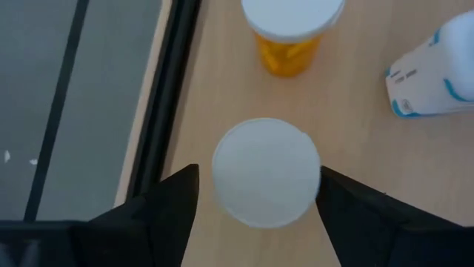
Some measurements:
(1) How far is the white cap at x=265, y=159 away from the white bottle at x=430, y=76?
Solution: Around 8.9cm.
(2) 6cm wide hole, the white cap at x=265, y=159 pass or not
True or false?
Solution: True.
